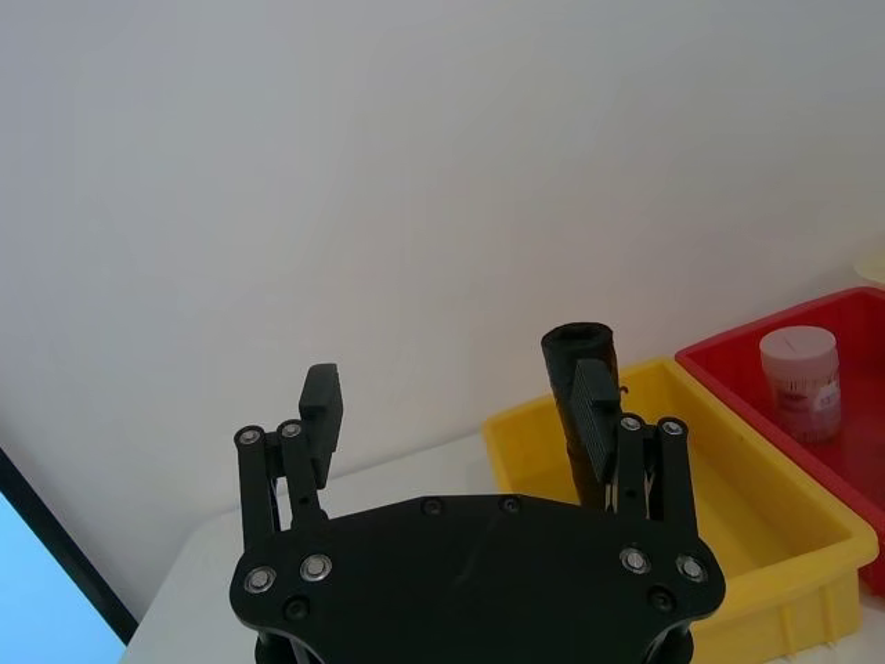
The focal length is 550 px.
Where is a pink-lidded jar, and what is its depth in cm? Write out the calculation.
Pixel: (799, 356)
Endpoints: (795, 327), (811, 442)
Size in pixels = √((811 − 795)² + (442 − 327)²) = 116 px
Actual size ≈ 9.3 cm
Distance from the camera = focal length × actual size / size in pixels = 550 × 9.3 / 116 = 44.1 cm
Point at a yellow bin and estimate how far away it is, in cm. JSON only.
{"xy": [748, 524], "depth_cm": 37.5}
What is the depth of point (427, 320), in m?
0.523
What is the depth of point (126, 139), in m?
0.457
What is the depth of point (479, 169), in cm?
48.6
